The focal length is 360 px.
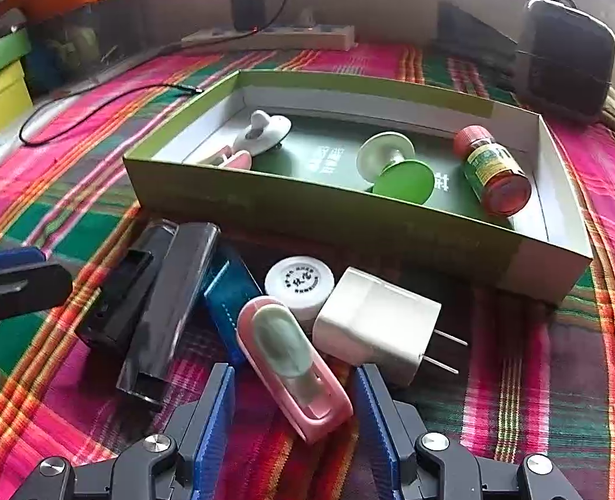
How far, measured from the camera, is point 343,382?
0.415 feet

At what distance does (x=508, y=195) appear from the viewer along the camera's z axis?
17.3cm

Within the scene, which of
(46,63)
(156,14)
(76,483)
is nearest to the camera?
(76,483)

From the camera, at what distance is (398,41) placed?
0.492 metres

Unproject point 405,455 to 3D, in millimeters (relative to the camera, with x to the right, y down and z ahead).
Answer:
(23, 45, 69)

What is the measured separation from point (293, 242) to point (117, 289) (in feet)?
0.279

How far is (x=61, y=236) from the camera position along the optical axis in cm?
19.1

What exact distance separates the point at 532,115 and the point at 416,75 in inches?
7.30

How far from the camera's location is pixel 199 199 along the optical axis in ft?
0.590

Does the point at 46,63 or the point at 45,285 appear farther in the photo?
the point at 46,63

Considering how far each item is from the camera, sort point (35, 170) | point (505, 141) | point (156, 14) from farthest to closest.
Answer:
point (156, 14), point (35, 170), point (505, 141)

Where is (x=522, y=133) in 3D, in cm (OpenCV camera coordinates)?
(15.9, -9.0, 22.4)

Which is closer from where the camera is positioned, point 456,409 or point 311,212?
point 456,409

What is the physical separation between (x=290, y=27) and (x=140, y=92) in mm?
239

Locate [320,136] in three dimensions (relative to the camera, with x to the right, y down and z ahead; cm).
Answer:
(1.0, -8.1, 24.8)

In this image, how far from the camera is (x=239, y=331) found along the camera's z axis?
4.08 inches

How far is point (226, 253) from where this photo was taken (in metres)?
0.156

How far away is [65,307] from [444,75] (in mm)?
437

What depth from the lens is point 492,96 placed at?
33.8cm

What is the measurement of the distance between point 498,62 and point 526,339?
454 mm

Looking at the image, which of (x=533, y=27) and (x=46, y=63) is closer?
(x=533, y=27)

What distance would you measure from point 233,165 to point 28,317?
143 millimetres

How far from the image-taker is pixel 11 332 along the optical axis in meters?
0.141
